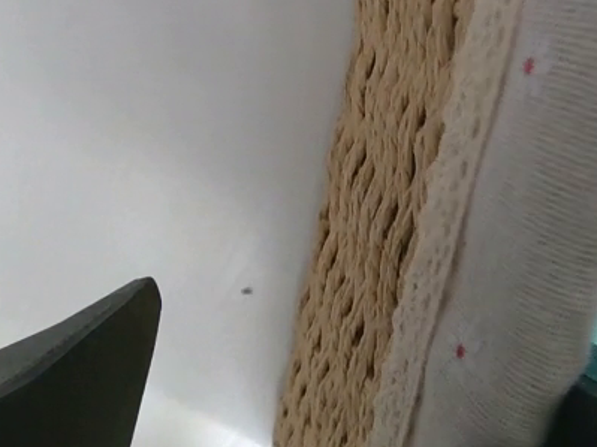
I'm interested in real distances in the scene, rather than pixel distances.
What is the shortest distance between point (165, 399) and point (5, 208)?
12.3 cm

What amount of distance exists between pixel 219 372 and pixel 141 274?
2.58 inches

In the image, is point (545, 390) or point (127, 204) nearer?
point (545, 390)

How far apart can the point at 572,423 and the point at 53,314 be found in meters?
0.257

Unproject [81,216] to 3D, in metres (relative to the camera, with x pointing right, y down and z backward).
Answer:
(-0.099, -0.003, -0.269)

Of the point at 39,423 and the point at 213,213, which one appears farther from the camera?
the point at 213,213

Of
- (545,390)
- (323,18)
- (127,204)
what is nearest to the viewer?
(545,390)

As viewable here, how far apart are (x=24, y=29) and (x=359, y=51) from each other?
137 millimetres

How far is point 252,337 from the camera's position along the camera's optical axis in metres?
0.294

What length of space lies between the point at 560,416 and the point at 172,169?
0.207 metres

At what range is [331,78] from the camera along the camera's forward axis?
25.2 centimetres

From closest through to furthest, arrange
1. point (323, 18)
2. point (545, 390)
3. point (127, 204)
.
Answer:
1. point (545, 390)
2. point (323, 18)
3. point (127, 204)

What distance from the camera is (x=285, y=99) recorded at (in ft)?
0.833

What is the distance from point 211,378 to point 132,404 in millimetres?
174

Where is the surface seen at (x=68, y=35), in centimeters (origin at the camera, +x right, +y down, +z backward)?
(-9.4, -7.7, -24.1)

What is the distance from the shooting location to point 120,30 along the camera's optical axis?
24.1cm

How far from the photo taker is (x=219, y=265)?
0.916ft

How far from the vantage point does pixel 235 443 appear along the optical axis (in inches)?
12.39

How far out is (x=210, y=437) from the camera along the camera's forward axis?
1.026ft

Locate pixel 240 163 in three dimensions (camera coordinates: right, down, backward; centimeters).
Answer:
(-2.6, -2.7, -26.3)

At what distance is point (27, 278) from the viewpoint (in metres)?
0.278

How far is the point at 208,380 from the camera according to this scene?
0.301 metres
